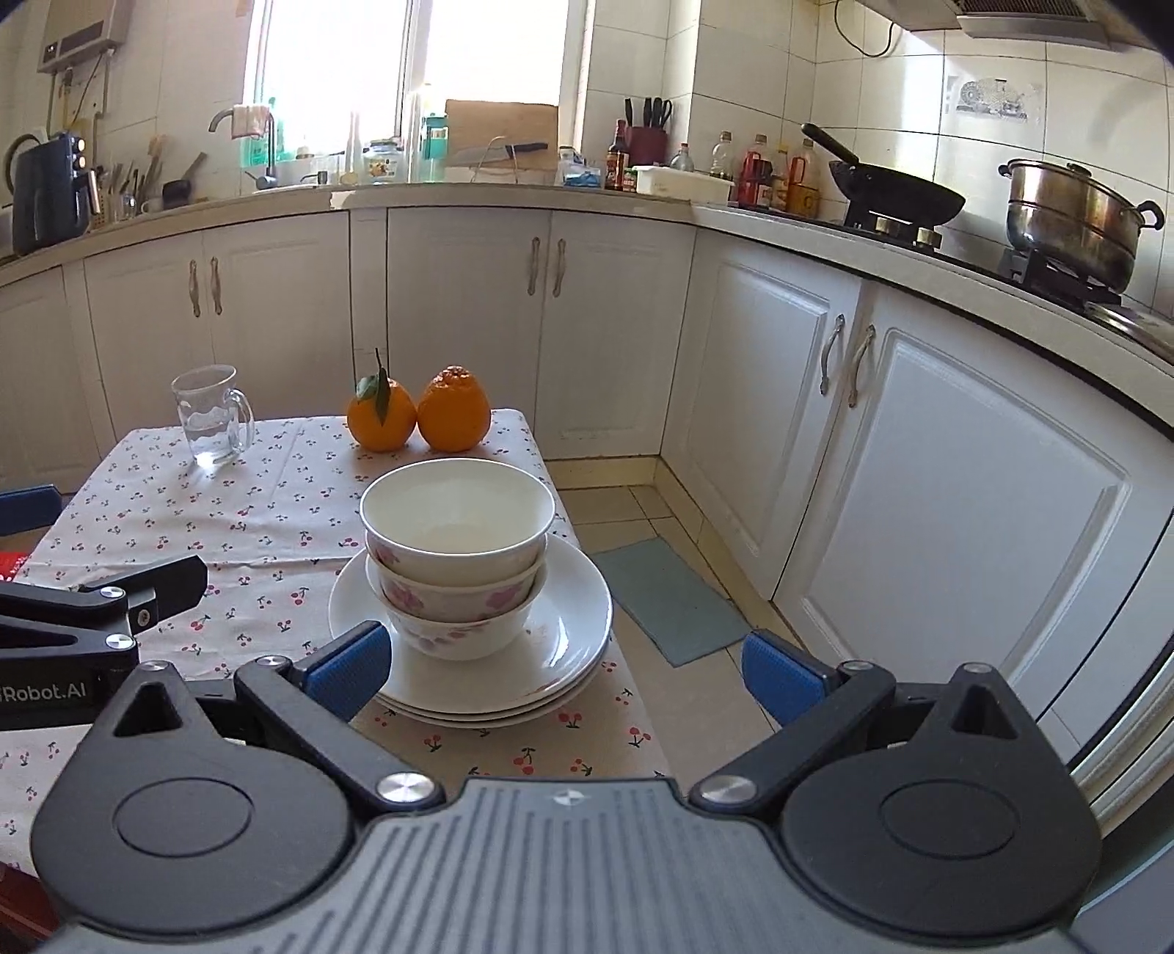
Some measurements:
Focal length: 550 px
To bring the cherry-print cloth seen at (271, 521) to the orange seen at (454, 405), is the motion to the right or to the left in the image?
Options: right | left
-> right
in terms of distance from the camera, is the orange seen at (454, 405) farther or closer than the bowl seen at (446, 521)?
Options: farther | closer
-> farther
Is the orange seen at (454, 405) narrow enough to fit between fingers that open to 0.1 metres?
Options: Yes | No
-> Yes
